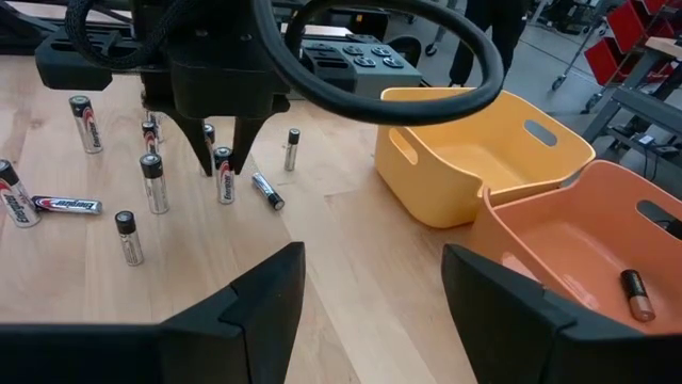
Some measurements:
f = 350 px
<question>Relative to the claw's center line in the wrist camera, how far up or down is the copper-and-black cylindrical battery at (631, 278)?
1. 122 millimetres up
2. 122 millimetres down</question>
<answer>2</answer>
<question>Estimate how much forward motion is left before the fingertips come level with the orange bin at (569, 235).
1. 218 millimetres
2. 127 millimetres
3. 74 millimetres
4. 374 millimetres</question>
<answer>1</answer>
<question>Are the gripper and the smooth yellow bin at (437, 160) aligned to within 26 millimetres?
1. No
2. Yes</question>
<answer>1</answer>
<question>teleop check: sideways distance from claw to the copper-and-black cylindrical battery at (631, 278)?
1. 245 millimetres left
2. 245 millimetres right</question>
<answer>2</answer>
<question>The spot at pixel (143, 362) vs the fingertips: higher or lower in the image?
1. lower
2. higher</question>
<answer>1</answer>
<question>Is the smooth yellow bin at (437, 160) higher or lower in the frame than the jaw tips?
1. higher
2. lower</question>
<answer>1</answer>
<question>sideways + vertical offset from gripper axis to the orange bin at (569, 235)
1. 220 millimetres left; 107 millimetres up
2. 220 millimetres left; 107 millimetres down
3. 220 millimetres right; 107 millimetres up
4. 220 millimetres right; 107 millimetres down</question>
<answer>4</answer>
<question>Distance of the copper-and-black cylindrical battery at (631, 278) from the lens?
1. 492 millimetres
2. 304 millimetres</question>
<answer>2</answer>
